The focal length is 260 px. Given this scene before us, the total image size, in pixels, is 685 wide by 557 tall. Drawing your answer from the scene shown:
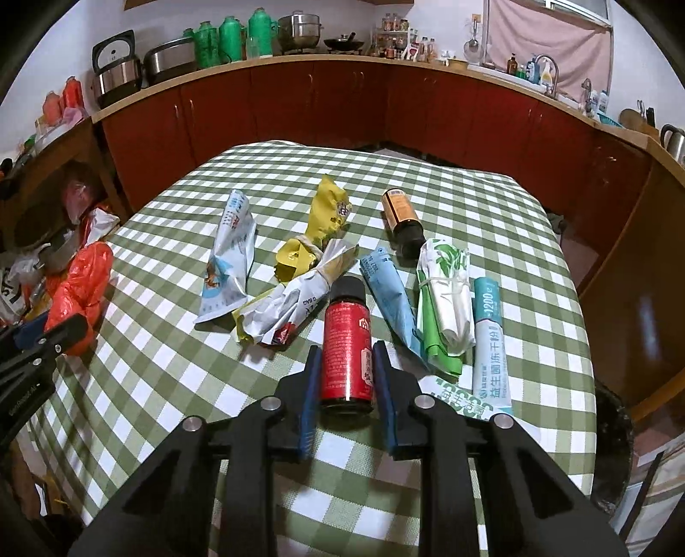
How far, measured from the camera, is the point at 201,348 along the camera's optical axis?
0.14 m

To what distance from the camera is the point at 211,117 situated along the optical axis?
860 mm

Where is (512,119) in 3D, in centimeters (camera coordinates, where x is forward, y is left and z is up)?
(109.9, -99.5, 101.1)

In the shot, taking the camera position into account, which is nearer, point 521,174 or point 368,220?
point 368,220

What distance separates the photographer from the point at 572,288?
0.561 ft

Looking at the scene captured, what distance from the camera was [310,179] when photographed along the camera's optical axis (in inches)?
10.85

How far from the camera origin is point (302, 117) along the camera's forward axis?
1198mm

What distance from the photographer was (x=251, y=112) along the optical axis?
0.98 m

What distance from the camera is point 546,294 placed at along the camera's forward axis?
0.17 metres

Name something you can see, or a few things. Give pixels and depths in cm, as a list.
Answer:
- bottle [346,353]: 11.0 cm

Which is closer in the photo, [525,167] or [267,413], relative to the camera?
[267,413]

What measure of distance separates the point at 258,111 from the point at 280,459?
53.79 inches

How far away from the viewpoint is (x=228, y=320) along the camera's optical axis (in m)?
0.15

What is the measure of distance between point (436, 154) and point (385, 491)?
198.7 centimetres

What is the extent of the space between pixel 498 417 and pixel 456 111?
72.97 inches

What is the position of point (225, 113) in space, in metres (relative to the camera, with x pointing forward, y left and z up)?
(0.896, 0.542, 0.782)

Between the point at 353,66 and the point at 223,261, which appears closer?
the point at 223,261

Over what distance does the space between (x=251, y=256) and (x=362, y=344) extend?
0.11 metres
